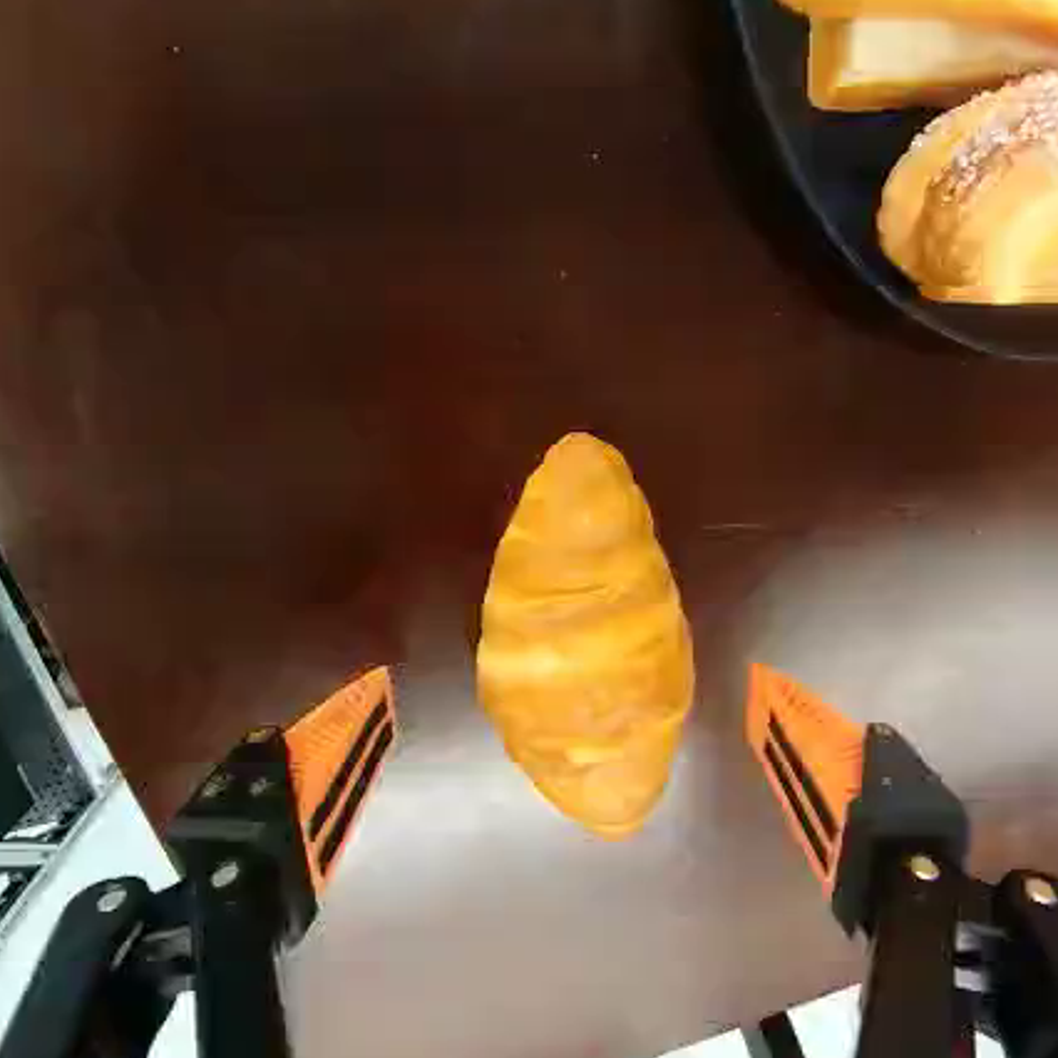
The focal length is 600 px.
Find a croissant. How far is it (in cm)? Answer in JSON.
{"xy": [584, 649], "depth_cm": 16.7}
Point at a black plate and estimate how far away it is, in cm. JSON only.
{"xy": [838, 157], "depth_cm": 17.3}
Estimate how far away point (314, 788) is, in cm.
14.1
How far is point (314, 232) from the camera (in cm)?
16.0
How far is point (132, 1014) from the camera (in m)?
0.106
